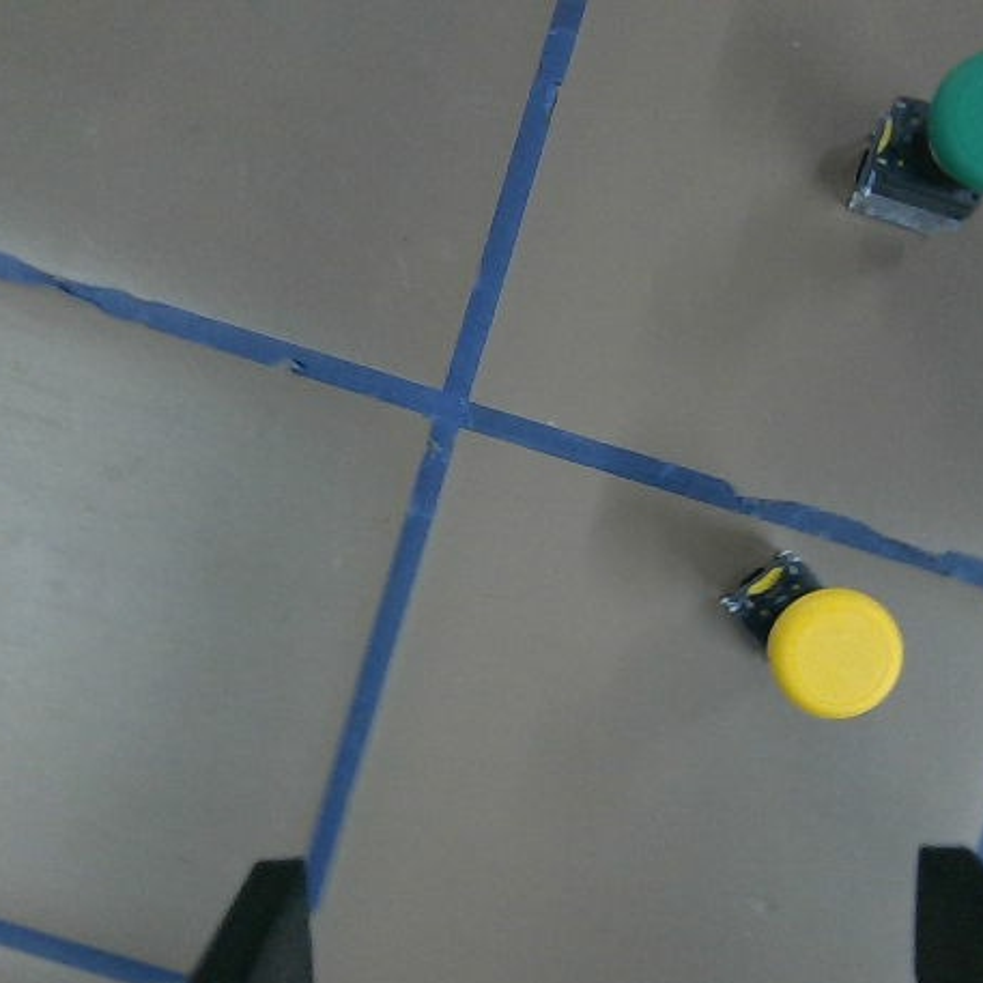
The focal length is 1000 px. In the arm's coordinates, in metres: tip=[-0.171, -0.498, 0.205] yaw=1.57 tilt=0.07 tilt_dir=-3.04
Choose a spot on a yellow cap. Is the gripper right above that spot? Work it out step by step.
Yellow cap: at (835, 646)
Going straight down, the gripper lands at: (570, 660)
Gap right in the image: about 0.075 m
Gap up in the image: about 0.016 m
Image right, in the arm's axes = (cos(yaw), sin(yaw)) = (cos(1.57), sin(1.57)) = (0.001, 1.000)
Image up, in the arm's axes = (-sin(yaw), cos(yaw)) = (-1.000, 0.001)
Move = gap right * image right + gap up * image up = 0.075 * (0.001, 1.000) + 0.016 * (-1.000, 0.001) = (-0.016, 0.075) m
Target = tip + move = (-0.171, -0.498) + (-0.016, 0.075) = (-0.187, -0.423) m
Distance to move = sqrt((-0.016)^2 + 0.075^2) = 0.077 m
Lined up (within 0.02 m)? 0.077 >= 0.02, so no
